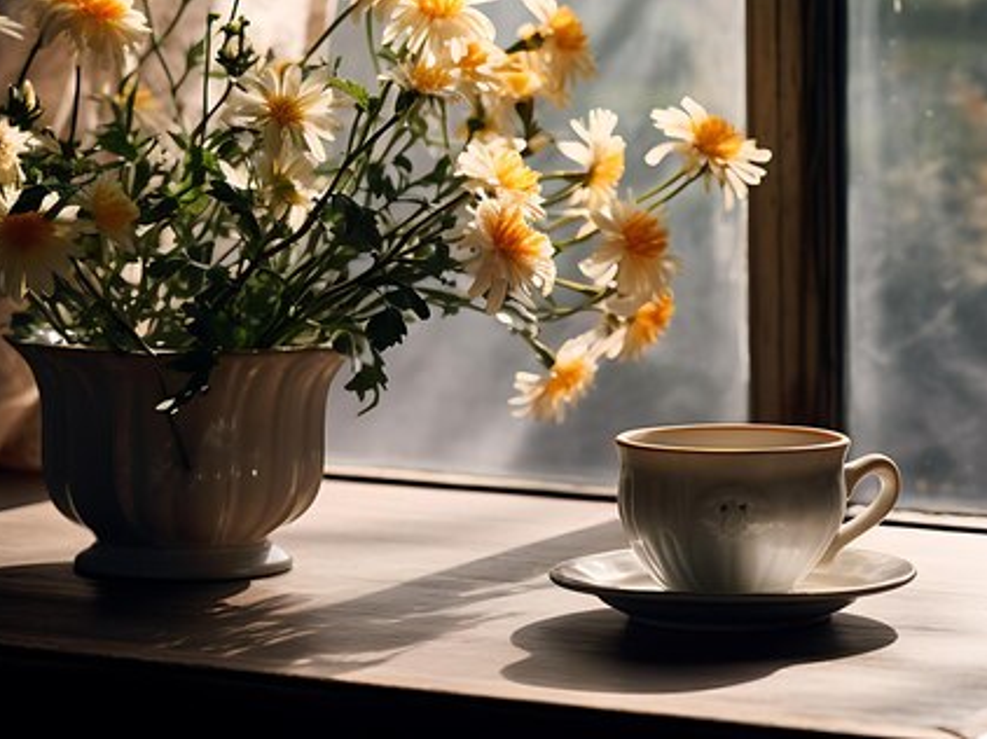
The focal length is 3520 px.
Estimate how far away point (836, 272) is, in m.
1.810
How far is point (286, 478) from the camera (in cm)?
152.0
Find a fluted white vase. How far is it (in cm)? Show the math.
Location: (181, 459)
Edge pixels: (43, 452), (323, 464)
Size in pixels = √((323 - 43)² + (464 - 452)²) = 280 px
Physical size ≈ 12.0 cm
Depth = focal length · physical size / size in pixels = 3520 · 12.0 / 280 = 150.9 cm
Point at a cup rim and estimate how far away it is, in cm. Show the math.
Location: (733, 426)
Edge pixels: (616, 438), (847, 438)
Size in pixels = 847 - 616 = 231 px
Physical size ≈ 9.4 cm
Depth = focal length · physical size / size in pixels = 3520 · 9.4 / 231 = 143.2 cm
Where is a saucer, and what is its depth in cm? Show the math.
Location: (733, 609)
Edge pixels: (560, 585), (910, 576)
Size in pixels = √((910 - 560)² + (585 - 576)²) = 350 px
Physical size ≈ 13.9 cm
Depth = focal length · physical size / size in pixels = 3520 · 13.9 / 350 = 139.8 cm
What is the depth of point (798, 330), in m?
1.812
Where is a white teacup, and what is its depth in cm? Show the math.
Location: (742, 501)
Edge pixels: (618, 506), (899, 494)
Size in pixels = √((899 - 618)² + (506 - 494)²) = 281 px
Physical size ≈ 11.1 cm
Depth = focal length · physical size / size in pixels = 3520 · 11.1 / 281 = 139.0 cm
